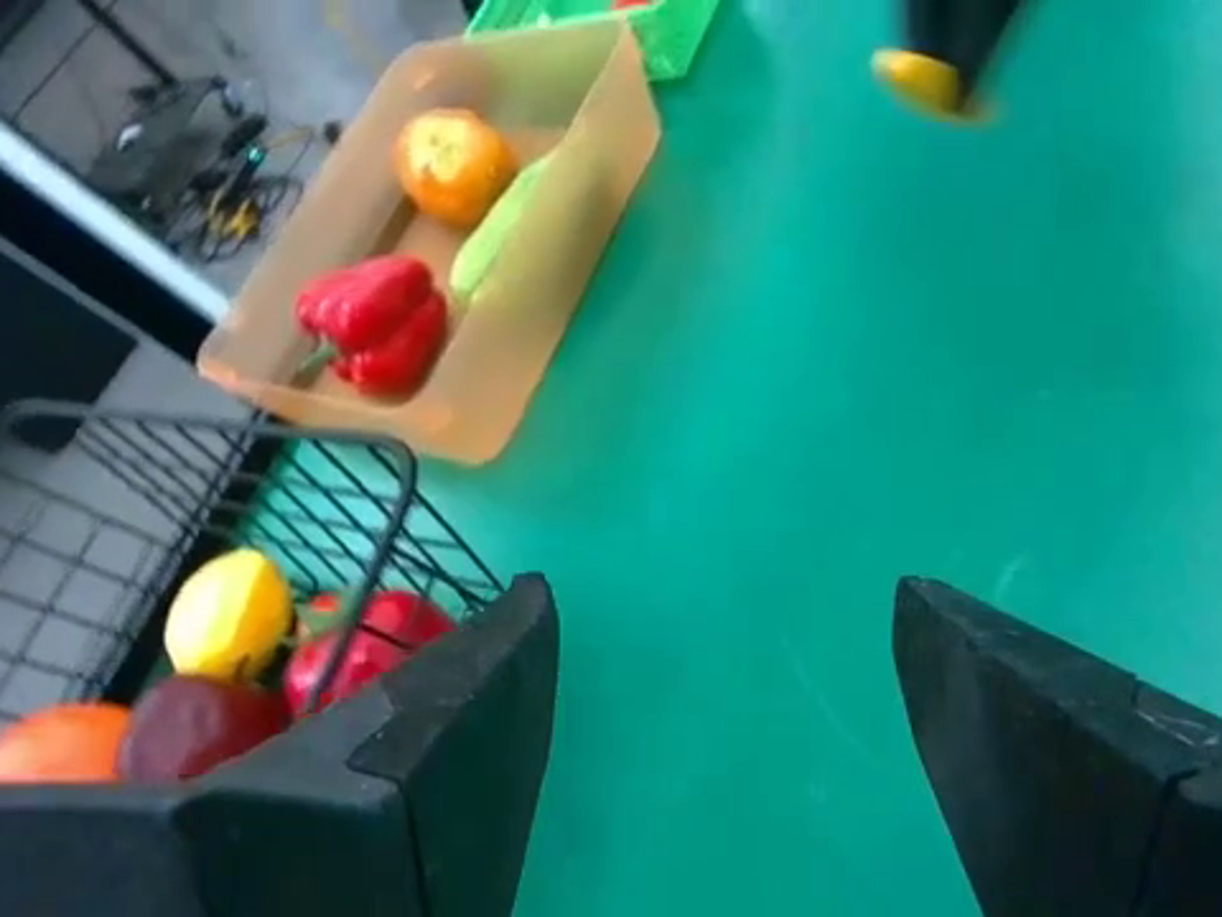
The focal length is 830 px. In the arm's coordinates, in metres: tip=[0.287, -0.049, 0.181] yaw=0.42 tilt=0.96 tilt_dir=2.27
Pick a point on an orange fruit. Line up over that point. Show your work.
Orange fruit: pixel (54, 747)
Going straight down, the gripper lands at: (909, 824)
Offset right in the image ≈ -0.344 m
Offset up in the image ≈ 0.040 m
Image right, in the arm's axes = (cos(yaw), sin(yaw)) = (cos(0.42), sin(0.42)) = (0.913, 0.408)
Image up, in the arm's axes = (-sin(yaw), cos(yaw)) = (-0.408, 0.913)
Move = offset right * image right + offset up * image up = -0.344 * (0.913, 0.408) + 0.040 * (-0.408, 0.913) = (-0.330, -0.104) m
Target = tip + move = (0.287, -0.049) + (-0.330, -0.104) = (-0.043, -0.153) m
Distance to move = sqrt((-0.330)^2 + (-0.104)^2) = 0.346 m
Already lined up (within 0.02 m)? 0.346 >= 0.02, so no
